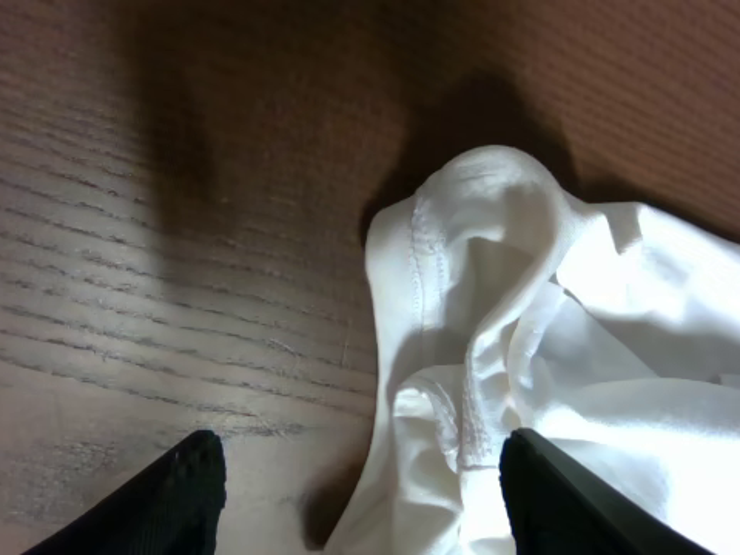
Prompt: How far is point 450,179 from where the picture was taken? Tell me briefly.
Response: Around 0.131 meters.

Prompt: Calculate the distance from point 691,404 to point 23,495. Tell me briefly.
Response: Looks like 0.202 meters.

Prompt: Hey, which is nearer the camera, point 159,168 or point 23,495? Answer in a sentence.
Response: I'd say point 159,168.

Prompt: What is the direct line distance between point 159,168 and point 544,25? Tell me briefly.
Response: Around 0.113 meters, point to point.

